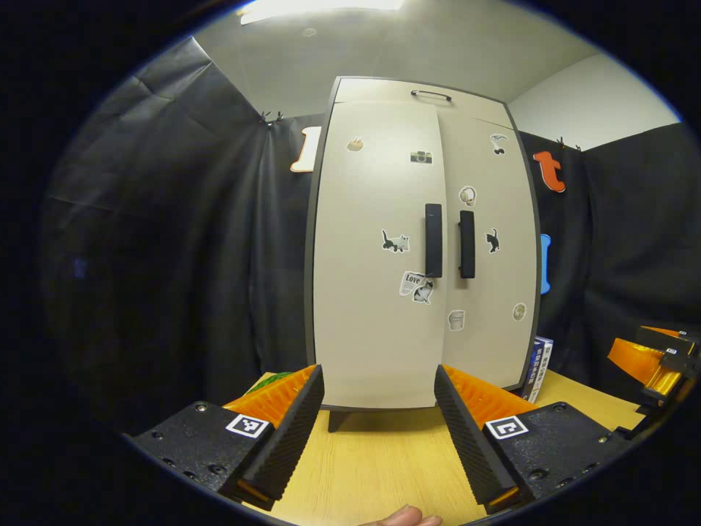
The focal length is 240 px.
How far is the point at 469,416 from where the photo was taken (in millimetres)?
70

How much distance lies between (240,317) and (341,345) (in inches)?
24.42

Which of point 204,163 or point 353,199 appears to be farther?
point 204,163

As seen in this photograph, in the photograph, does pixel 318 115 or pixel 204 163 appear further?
pixel 318 115

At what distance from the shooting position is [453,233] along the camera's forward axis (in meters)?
0.426

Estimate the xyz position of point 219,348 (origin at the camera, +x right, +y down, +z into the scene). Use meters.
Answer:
(-0.504, 0.352, 0.724)

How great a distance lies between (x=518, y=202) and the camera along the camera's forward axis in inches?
16.82

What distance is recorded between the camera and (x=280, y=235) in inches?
37.02

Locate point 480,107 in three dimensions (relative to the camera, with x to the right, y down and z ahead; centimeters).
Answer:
(35.8, -53.2, 45.9)

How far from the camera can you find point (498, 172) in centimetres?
43.2

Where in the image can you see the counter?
(382,467)

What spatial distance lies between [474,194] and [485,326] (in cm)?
32.5

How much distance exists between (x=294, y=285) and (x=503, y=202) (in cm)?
80.2

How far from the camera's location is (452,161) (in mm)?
437

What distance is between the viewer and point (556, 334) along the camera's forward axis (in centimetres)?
77.7

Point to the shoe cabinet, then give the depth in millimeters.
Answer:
(418,249), 418 millimeters

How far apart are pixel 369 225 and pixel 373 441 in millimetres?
573

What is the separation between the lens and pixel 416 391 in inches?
15.80

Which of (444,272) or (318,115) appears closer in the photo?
(444,272)

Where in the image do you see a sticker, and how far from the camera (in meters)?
[413,281], 0.417 meters
